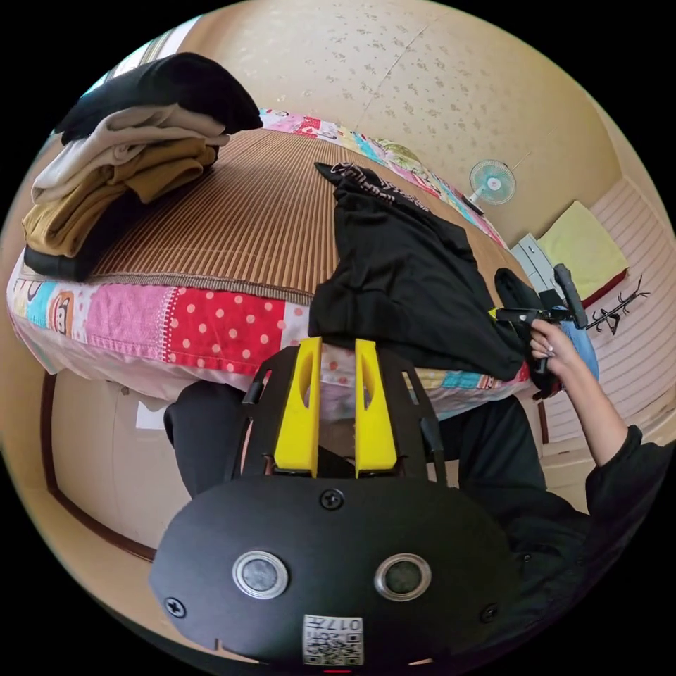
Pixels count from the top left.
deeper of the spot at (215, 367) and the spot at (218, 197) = spot at (218, 197)
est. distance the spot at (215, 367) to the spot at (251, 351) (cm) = 4.5
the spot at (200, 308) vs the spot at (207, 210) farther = spot at (207, 210)
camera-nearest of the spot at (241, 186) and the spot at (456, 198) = spot at (241, 186)
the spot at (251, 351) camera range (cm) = 19.0
